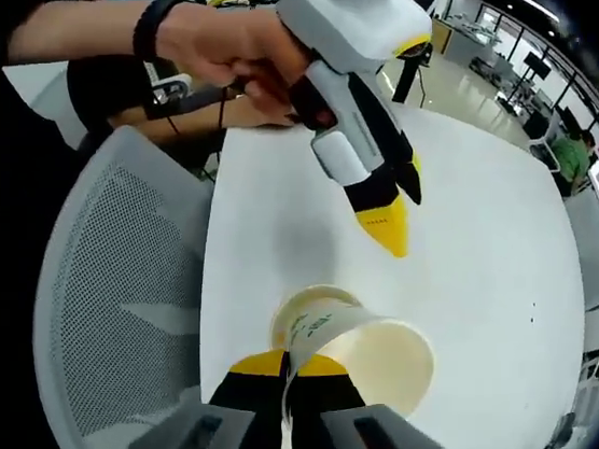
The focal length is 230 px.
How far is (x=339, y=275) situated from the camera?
0.270 meters

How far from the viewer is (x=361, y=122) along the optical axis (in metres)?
0.113

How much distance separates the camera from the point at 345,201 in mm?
313

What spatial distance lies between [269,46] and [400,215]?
12.8 centimetres

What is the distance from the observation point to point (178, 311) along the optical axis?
0.254 meters

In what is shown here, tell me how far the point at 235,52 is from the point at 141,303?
269 millimetres

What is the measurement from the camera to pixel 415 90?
5.740 feet

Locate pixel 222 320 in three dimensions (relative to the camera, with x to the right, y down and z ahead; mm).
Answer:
(-90, 113, 238)

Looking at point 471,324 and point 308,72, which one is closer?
point 308,72

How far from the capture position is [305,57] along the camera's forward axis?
10.0 cm

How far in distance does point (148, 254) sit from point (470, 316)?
0.456 metres

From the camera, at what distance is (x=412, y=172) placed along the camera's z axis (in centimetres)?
18.7

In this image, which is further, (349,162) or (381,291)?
(381,291)

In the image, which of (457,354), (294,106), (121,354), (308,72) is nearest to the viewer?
(308,72)

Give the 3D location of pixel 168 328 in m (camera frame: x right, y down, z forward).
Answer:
(-0.170, 0.135, 0.236)

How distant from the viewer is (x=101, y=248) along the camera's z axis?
0.172 metres
